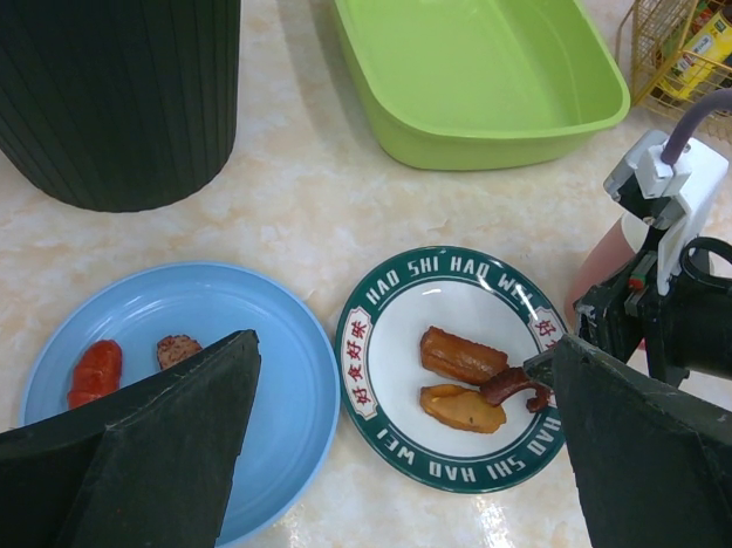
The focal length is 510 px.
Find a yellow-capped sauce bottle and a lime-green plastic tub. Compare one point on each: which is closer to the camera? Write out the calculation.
Yellow-capped sauce bottle: pixel (715, 41), depth: about 50.8 cm
Lime-green plastic tub: pixel (490, 84), depth: about 58.6 cm
Compare the depths: 50.8 < 58.6
Closer: yellow-capped sauce bottle
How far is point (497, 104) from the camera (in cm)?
57.3
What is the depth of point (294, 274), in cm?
42.2
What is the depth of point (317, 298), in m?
0.417
